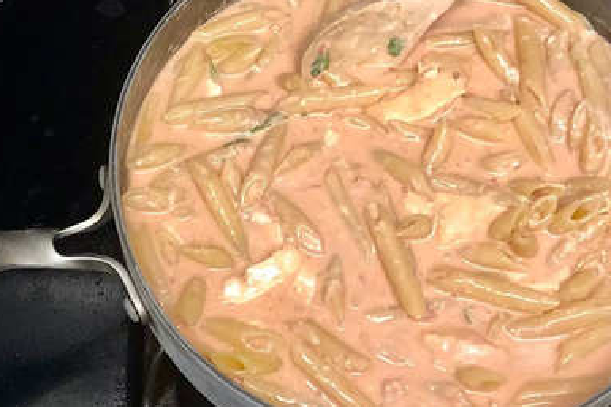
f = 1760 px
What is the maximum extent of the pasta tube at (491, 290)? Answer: 57 mm
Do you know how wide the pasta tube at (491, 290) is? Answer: 13 mm
